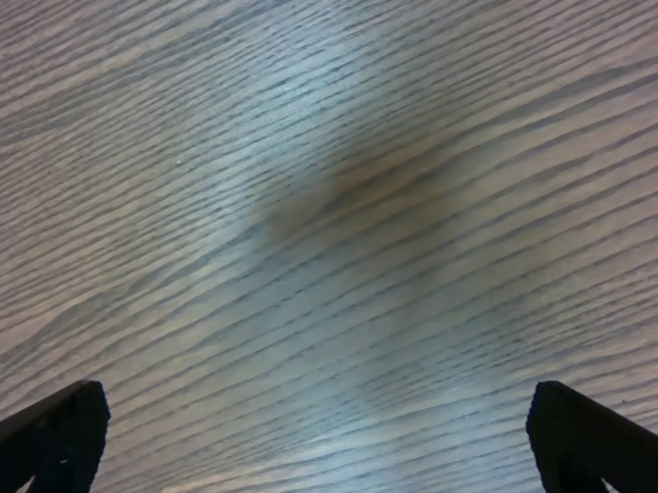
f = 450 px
Quick one: depth of pixel [444, 467]?
=> 24.3 centimetres
Estimate the distance between the camera and pixel [439, 155].
=> 20.1 centimetres
Determine the distance from pixel [177, 359] to pixel [203, 62].
=> 14.9 centimetres
Distance of pixel [30, 380] from the lens?
=> 23.9 centimetres
